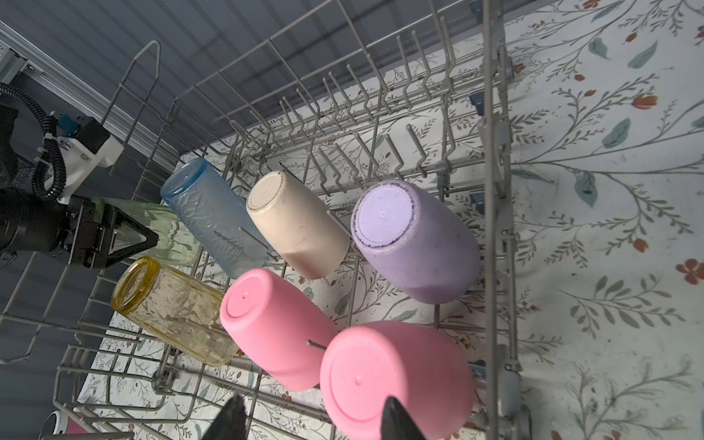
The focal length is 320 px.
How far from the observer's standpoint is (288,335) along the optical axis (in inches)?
10.07

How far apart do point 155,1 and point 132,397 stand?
0.640 m

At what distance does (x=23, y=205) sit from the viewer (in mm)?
263

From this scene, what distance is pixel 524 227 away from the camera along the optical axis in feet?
1.055

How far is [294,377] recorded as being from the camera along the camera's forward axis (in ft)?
0.909

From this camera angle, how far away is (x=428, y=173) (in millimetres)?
403

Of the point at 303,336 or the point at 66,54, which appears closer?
the point at 303,336

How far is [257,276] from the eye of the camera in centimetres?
27.0

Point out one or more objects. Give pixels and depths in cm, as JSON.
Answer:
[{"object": "pink cup", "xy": [395, 378], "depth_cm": 17.1}, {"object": "translucent green cup", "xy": [166, 231], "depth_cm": 42.0}]

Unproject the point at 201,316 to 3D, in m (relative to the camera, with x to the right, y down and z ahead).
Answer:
(-0.168, 0.101, 0.328)

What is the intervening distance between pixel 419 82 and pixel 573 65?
17.8cm

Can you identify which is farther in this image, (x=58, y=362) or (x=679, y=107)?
(x=58, y=362)

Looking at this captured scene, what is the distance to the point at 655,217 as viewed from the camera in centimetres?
28.0

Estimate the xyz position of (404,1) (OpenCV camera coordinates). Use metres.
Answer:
(0.072, -0.293, 0.481)

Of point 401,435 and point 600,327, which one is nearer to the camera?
point 401,435

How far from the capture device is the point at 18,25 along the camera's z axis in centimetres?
57.4

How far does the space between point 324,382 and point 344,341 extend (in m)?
0.028

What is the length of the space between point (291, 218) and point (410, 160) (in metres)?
0.200
